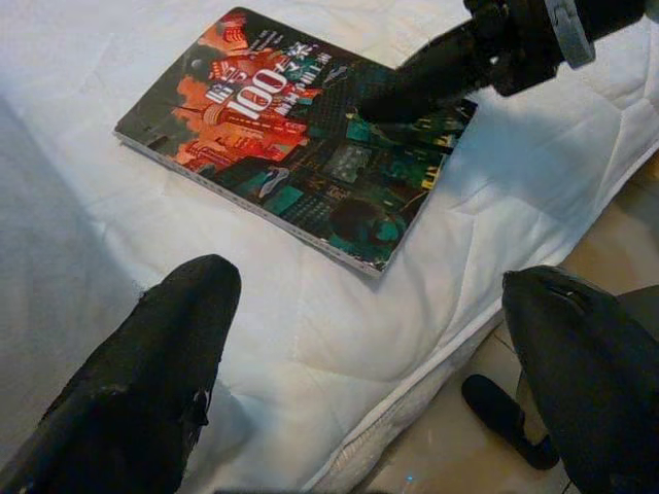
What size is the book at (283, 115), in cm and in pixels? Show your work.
Real size: about 19.9 cm
Opposite edges: (178, 58), (428, 193)
Apparent size = sqrt((428 - 178)^2 + (193 - 58)^2) = 284 px
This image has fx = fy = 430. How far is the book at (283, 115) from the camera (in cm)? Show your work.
Distance = focal length * real size / apparent size = 430 * 19.9 / 284 = 30.1 cm
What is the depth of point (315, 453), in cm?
24.1
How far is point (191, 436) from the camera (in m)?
0.08
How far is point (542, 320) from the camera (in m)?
0.09
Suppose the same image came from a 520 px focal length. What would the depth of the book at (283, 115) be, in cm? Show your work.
Distance = focal length * real size / apparent size = 520 * 19.9 / 284 = 36.4 cm
